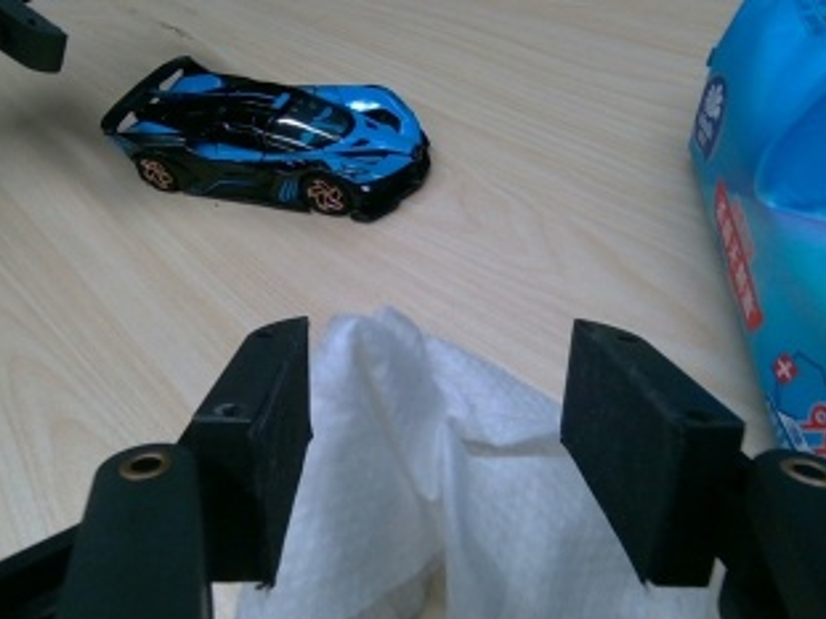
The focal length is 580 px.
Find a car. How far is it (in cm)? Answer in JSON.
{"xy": [317, 150], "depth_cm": 24.6}
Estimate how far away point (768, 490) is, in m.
0.061
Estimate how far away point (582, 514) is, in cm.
14.2
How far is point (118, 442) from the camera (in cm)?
19.0
